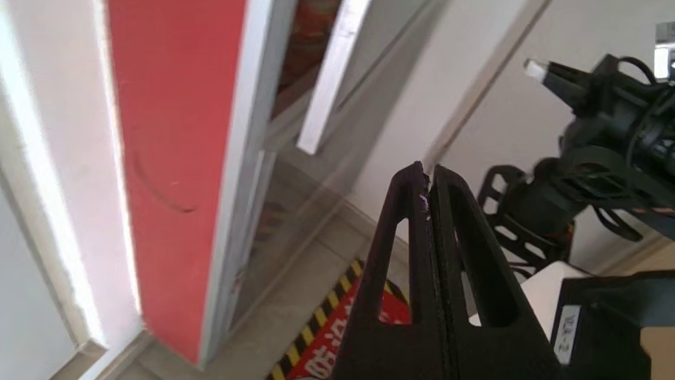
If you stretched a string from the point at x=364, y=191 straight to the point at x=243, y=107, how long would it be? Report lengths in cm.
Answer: 110.7 cm
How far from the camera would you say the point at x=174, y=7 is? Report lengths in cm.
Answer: 40.1 cm
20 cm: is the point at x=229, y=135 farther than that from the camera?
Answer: Yes
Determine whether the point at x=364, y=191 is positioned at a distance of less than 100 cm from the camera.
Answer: No
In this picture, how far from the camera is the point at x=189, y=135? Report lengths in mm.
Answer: 490 mm
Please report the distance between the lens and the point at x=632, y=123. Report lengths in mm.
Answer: 454 mm
